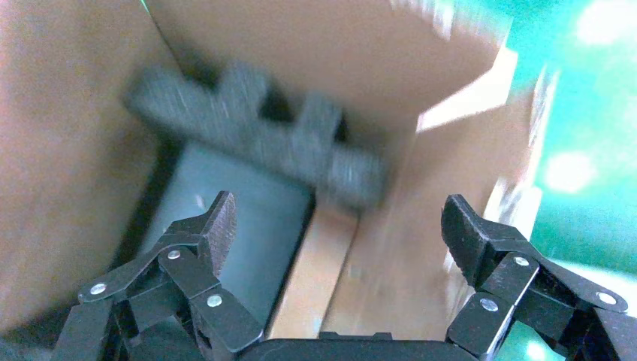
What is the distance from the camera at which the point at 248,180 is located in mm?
406

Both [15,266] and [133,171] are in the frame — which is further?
[133,171]

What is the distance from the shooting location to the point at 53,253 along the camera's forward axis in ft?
0.943

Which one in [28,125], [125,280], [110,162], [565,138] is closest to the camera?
[125,280]

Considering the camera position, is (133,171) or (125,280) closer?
(125,280)

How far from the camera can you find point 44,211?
0.260m

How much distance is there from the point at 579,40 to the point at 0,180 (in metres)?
0.694

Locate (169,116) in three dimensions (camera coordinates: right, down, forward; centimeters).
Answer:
(-14.6, -6.5, 31.5)

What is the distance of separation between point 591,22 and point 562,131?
0.578 feet

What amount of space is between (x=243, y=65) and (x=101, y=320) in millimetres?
301

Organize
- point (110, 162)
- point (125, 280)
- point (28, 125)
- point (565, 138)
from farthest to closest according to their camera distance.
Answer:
point (565, 138), point (110, 162), point (28, 125), point (125, 280)

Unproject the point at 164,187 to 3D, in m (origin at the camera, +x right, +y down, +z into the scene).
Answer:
(-0.190, 0.004, 0.395)

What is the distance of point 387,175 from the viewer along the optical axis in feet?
1.130

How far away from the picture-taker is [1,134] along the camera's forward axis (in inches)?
8.03

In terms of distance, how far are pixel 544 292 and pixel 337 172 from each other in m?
0.251

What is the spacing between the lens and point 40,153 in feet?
0.777

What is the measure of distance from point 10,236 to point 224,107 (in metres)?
0.194

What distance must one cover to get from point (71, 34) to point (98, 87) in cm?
5.0

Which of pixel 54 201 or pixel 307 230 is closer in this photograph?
pixel 54 201

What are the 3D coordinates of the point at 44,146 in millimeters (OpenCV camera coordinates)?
(-203, -28, 238)

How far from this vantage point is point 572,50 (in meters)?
0.486

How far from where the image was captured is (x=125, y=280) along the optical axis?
90mm

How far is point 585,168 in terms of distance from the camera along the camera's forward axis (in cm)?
48.7
